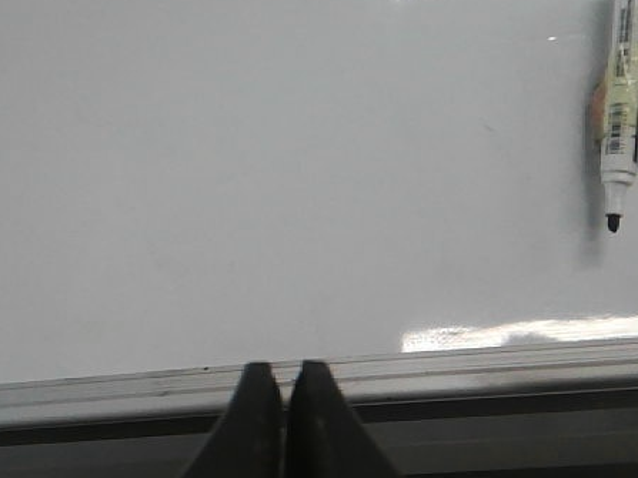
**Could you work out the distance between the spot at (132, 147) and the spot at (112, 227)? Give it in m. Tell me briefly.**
Straight-line distance, the spot at (132, 147) to the spot at (112, 227): 0.042m.

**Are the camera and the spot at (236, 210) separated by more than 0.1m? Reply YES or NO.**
YES.

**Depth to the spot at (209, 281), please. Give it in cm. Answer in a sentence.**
The spot at (209, 281) is at a depth of 33.2cm.

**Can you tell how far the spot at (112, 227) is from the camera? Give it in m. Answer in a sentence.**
From the lens, the spot at (112, 227) is about 0.340m away.

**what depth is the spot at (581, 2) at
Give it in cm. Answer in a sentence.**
The spot at (581, 2) lies at roughly 35.4cm from the camera.

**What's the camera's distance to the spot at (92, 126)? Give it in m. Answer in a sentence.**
The spot at (92, 126) sits 0.352m from the camera.

